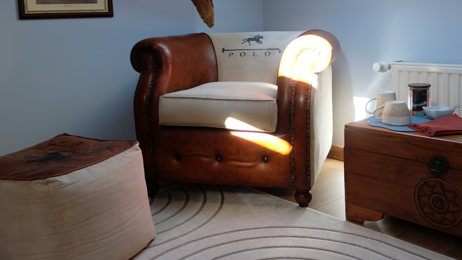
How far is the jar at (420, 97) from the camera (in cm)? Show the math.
Endpoints: (419, 82), (419, 116)
Physical size ≈ 15.0 cm
Size in the image = 116 - 82 = 34 px
Focal length ≈ 460 px
Depth = focal length * physical size / size in the image = 460 * 15.0 / 34 = 202.9 cm
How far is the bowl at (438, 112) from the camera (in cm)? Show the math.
Endpoints: (422, 109), (459, 105)
Physical size ≈ 15.9 cm
Size in the image = sqrt((459 - 422)^2 + (109 - 105)^2) = 37 px
Depth = focal length * physical size / size in the image = 460 * 15.9 / 37 = 197.7 cm
